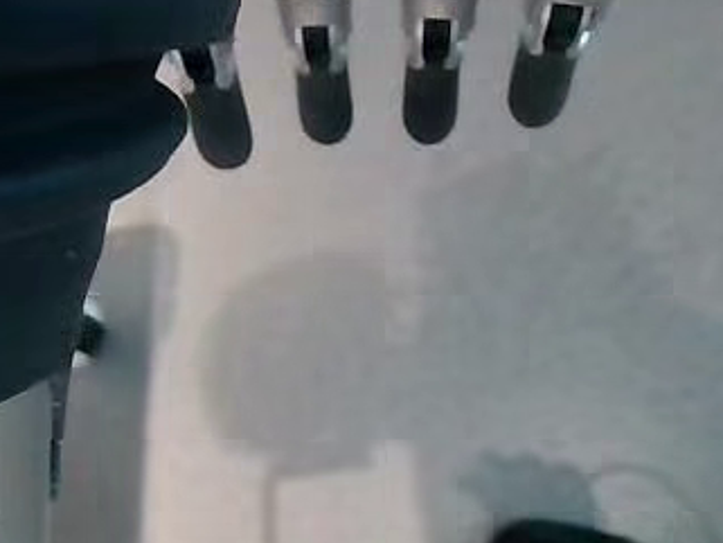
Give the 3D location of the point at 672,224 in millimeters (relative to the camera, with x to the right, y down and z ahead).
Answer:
(245, -37, 567)

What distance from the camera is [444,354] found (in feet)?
1.859

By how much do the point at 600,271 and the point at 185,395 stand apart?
35.2 centimetres

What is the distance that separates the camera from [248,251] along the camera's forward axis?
24.66 inches

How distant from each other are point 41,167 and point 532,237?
0.548m

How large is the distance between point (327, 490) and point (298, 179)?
273 millimetres

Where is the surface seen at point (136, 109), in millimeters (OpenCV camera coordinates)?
(-22, -16, 69)

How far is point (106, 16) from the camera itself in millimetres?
57

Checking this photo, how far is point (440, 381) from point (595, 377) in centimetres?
11.7

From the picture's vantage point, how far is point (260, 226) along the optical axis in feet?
2.077

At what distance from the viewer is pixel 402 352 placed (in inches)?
22.55

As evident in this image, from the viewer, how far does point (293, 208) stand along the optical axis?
633 millimetres

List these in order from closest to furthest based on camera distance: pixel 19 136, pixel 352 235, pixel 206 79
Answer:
pixel 19 136 < pixel 206 79 < pixel 352 235

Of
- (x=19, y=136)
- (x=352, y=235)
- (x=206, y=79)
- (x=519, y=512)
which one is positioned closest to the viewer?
(x=19, y=136)

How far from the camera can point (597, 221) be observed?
579 mm

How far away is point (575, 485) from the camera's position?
52.1 centimetres

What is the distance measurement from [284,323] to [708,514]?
0.347 meters

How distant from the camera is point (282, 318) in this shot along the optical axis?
59.9cm

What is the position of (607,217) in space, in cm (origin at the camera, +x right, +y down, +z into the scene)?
(19.8, -4.3, 57.8)

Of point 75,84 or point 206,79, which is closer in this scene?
point 75,84

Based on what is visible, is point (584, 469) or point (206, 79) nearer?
point (206, 79)

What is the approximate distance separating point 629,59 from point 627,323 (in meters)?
0.236

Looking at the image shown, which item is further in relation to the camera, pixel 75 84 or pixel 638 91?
pixel 638 91
